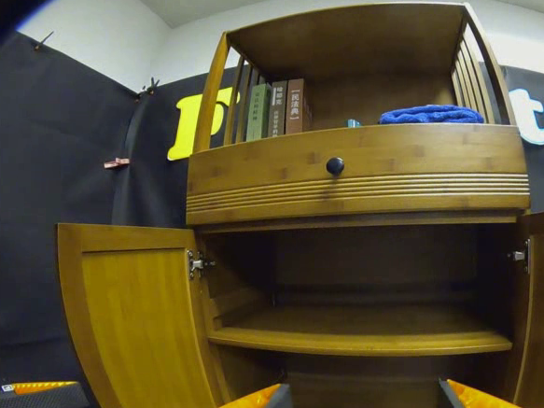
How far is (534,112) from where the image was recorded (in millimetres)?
778

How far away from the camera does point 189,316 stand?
0.46m

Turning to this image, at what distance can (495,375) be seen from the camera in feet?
1.10

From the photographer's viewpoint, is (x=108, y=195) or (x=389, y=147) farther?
(x=108, y=195)

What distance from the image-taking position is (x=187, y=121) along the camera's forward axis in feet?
3.45

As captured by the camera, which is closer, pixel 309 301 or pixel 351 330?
pixel 351 330

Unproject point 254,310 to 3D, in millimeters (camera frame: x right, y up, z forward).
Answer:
(-53, -284, 681)

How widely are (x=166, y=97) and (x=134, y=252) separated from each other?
95.9 centimetres

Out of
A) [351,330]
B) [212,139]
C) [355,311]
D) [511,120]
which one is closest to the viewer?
[511,120]

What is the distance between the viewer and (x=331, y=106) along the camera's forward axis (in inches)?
34.39

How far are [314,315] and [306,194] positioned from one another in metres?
0.34

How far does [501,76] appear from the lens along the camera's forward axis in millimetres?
366

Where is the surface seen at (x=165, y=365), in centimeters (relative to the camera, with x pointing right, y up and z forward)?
(-18.0, -25.4, 37.0)

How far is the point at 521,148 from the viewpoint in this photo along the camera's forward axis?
31.9 centimetres

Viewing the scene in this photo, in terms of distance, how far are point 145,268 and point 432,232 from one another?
2.231 ft

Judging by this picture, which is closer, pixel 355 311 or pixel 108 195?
pixel 355 311

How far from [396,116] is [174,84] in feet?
3.19

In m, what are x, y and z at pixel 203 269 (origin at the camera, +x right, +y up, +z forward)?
(-0.127, -0.126, 0.520)

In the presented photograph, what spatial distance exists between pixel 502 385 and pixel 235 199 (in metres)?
0.57

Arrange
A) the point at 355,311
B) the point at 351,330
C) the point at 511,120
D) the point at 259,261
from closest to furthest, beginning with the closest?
1. the point at 511,120
2. the point at 351,330
3. the point at 355,311
4. the point at 259,261

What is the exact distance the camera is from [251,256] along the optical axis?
712 millimetres

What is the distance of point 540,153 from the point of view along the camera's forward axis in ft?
2.46

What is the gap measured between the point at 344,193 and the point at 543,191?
88.6cm
